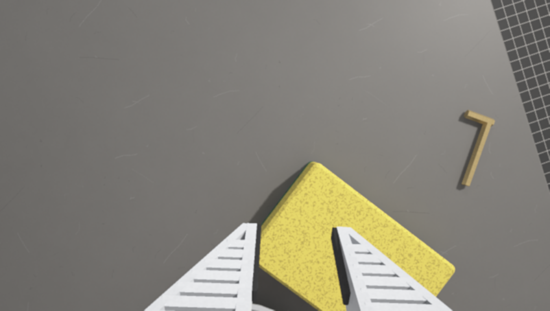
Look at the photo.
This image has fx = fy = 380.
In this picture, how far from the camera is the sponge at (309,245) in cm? 23.3 cm
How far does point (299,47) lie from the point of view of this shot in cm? 25.7 cm
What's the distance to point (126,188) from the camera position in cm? 25.5 cm
